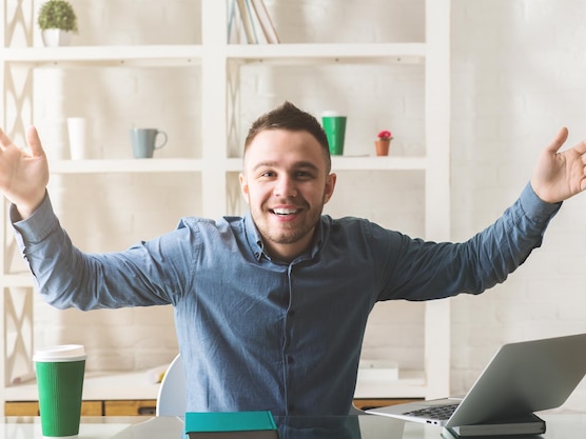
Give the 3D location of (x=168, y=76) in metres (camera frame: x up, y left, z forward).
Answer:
(0.55, 0.48, 3.32)

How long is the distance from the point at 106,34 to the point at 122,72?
15cm

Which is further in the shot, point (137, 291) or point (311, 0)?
point (311, 0)

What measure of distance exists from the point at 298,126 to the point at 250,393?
0.61m

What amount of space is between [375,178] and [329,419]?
75.0 inches

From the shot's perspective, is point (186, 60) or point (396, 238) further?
point (186, 60)

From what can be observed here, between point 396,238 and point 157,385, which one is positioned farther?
point 157,385

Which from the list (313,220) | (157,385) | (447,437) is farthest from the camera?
(157,385)

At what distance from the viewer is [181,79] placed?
131 inches

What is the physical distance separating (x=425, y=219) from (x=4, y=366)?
1.52 m

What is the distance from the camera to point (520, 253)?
2.04 m

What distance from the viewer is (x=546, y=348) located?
4.58 feet

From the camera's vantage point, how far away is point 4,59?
116 inches

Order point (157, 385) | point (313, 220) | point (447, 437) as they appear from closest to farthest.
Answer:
point (447, 437) < point (313, 220) < point (157, 385)

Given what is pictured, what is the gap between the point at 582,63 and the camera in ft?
10.6

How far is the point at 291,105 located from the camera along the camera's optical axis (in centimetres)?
204

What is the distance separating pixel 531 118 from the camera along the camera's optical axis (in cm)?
325

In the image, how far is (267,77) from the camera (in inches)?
130

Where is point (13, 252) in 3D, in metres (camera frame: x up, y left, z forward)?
(-0.11, 0.97, 3.01)

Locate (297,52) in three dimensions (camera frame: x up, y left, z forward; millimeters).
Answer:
(555, -16, 2887)

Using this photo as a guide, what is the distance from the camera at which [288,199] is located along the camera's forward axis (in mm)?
1903

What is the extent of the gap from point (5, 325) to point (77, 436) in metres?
1.66

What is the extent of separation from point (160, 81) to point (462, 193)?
1.22 meters
